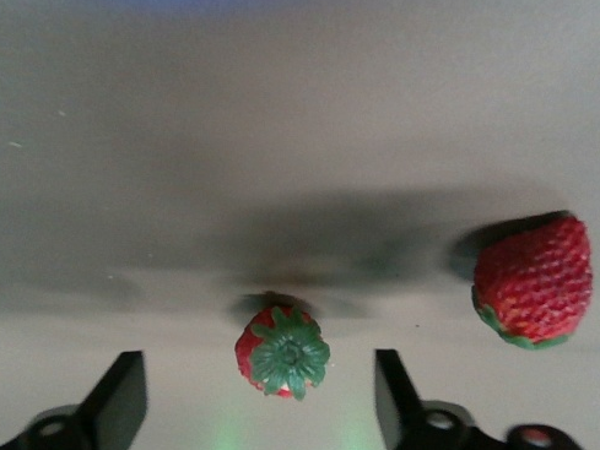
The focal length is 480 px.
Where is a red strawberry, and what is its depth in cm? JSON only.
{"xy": [531, 276], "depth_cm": 13.0}
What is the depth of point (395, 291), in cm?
16.9
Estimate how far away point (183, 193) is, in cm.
13.9
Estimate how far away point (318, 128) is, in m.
0.120
